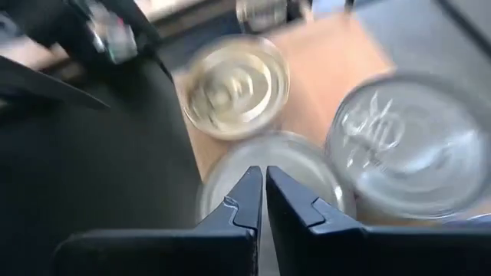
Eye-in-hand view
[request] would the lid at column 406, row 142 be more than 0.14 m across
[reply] nope
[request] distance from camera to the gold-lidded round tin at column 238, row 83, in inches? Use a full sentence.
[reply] The gold-lidded round tin at column 238, row 83 appears at a camera distance of 8.1 in.
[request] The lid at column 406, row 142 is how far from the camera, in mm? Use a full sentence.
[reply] The lid at column 406, row 142 has a depth from the camera of 143 mm.
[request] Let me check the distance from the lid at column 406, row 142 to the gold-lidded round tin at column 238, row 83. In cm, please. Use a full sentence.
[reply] Going straight from the lid at column 406, row 142 to the gold-lidded round tin at column 238, row 83 covers 12.7 cm.
